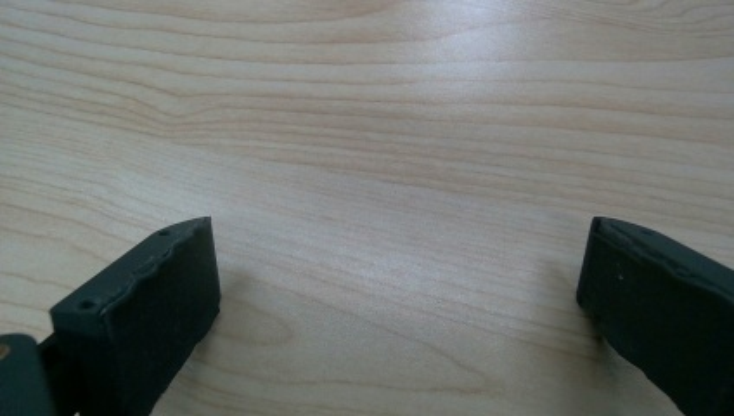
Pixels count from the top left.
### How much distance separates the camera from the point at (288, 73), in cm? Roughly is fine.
13

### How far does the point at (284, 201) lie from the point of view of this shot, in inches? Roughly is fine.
4

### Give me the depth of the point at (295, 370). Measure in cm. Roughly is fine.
9

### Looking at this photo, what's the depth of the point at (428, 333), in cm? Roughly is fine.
9

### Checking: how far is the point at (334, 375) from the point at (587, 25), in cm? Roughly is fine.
16

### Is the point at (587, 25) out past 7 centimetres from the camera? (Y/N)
Y.

